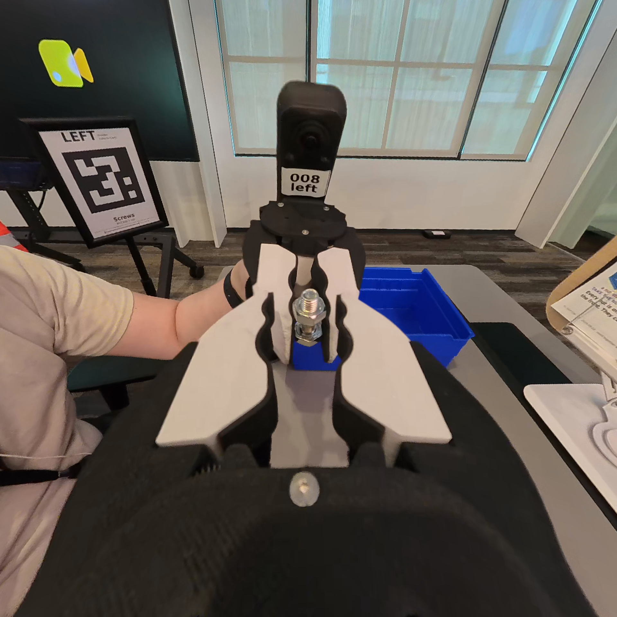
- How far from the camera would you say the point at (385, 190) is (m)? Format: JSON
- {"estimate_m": 2.753}
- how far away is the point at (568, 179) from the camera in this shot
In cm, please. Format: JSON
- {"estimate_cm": 245.4}
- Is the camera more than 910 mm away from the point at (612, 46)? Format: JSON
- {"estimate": true}
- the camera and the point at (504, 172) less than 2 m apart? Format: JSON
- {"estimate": false}
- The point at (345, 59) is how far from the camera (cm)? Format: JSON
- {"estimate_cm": 220.7}
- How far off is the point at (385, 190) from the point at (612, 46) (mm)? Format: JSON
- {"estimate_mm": 1974}
